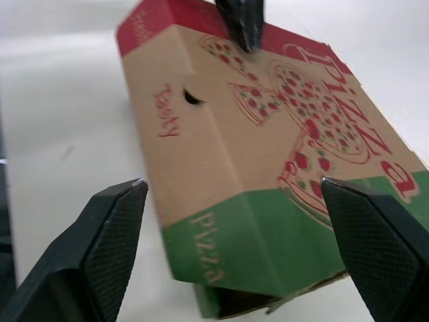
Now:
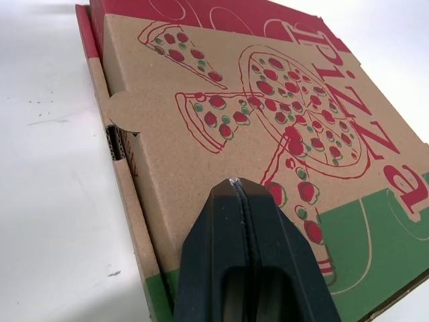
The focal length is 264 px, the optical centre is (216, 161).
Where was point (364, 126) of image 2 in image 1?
[364, 130]
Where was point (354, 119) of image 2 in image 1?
[355, 123]
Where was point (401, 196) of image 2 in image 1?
[395, 184]
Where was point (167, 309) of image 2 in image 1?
on the gripper
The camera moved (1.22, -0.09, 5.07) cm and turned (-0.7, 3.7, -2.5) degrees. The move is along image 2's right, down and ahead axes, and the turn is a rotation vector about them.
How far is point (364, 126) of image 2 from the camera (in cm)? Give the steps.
Match in image 1: (364, 130)
Lens distortion: small
Without the rotation = (364, 130) rotated by (0.7, -3.7, 2.5) degrees = (344, 134)
Shift in x = 344 - 364 = -20 px
Pixels from centre = 344 - 216 = 128 px
Depth = (focal length * move right - pixels from centre * move ahead) / shift = (264 * 1.22 - 128 * 5.07) / (-20) = (322.08 - 648.96) / (-20) = -326.88 / (-20) = 16.3 cm
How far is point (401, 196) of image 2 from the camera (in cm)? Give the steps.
Match in image 1: (395, 184)
Lens distortion: small
Without the rotation = (395, 184) rotated by (0.7, -3.7, 2.5) degrees = (370, 187)
Shift in x = 370 - 401 = -31 px
Pixels from centre = 370 - 216 = 154 px
Depth = (focal length * move right - pixels from centre * move ahead) / shift = (264 * 1.22 - 154 * 5.07) / (-31) = (322.08 - 780.78) / (-31) = -458.7 / (-31) = 14.8 cm
